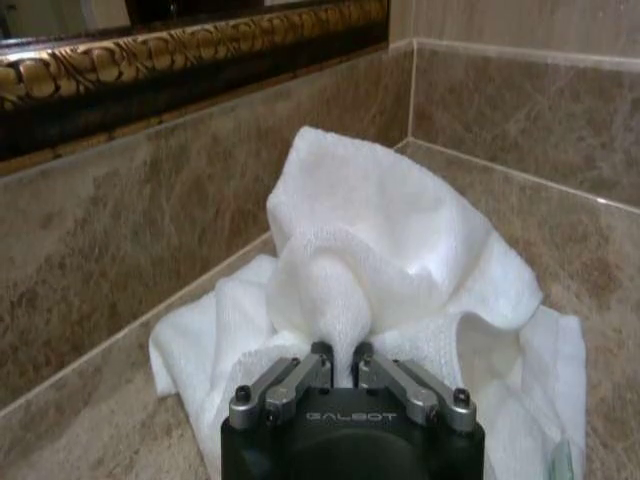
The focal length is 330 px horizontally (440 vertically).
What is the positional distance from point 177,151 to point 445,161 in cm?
37.4

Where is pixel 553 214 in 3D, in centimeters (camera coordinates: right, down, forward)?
(27.2, -2.4, 38.0)

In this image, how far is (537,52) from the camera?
15.67 inches

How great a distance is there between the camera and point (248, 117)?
311mm

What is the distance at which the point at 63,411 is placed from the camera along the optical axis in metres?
0.232

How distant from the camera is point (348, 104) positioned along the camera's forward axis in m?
0.410

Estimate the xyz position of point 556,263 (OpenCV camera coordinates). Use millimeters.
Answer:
(235, 17, 324)

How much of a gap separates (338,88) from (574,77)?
0.275 meters

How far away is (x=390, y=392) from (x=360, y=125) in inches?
13.64

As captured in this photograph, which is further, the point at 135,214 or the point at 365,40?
the point at 365,40

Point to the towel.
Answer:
(391, 241)

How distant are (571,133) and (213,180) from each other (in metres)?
0.417

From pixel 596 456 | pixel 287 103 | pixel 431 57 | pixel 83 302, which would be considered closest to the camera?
pixel 596 456

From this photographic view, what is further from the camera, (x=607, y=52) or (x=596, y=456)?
(x=607, y=52)

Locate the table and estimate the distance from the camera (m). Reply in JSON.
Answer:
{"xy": [90, 421], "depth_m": 0.228}

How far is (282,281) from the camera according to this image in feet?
0.664

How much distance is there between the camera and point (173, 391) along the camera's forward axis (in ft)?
0.790

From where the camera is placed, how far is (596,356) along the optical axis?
0.823 feet

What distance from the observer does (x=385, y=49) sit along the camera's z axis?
44.3 cm
